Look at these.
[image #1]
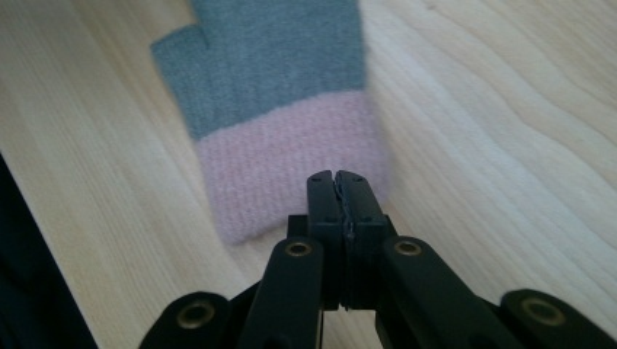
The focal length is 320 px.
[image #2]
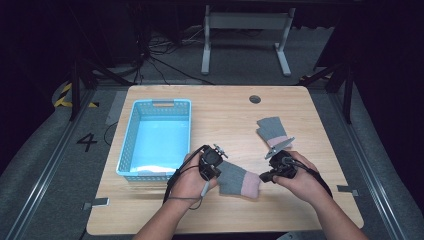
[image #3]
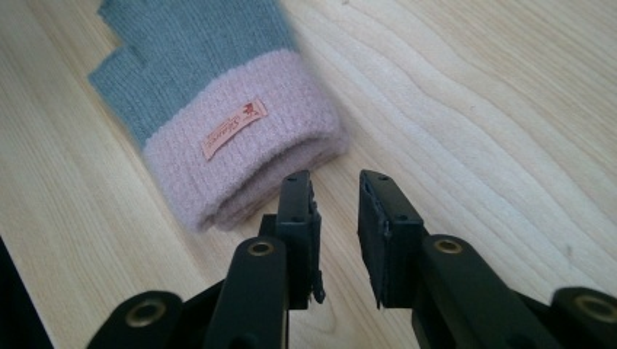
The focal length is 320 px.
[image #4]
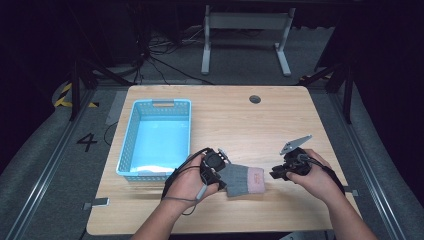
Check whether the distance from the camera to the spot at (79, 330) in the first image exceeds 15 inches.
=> no
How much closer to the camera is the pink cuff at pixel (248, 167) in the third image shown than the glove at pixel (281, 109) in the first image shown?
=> 0.8 inches
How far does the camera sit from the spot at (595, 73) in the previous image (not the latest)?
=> 5.9 inches
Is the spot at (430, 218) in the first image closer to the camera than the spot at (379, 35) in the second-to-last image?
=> yes
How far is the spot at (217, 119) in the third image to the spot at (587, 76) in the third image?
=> 6.9 inches
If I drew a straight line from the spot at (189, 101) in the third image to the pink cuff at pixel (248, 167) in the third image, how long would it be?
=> 2.1 inches
